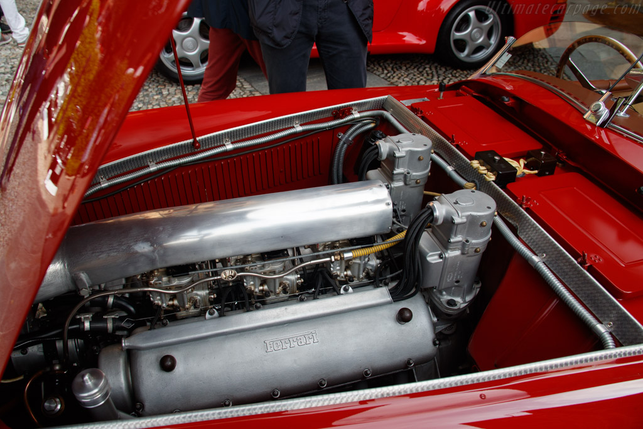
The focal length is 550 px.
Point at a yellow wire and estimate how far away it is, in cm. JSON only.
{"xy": [378, 246], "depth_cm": 113.6}
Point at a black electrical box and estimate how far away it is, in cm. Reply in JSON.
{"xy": [497, 167], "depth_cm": 120.5}
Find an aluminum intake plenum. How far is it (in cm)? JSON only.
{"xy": [216, 232], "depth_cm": 106.4}
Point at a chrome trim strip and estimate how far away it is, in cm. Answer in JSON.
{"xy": [225, 137], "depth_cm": 139.3}
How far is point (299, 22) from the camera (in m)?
1.754
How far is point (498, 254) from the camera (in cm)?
120.8
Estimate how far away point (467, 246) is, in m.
1.110
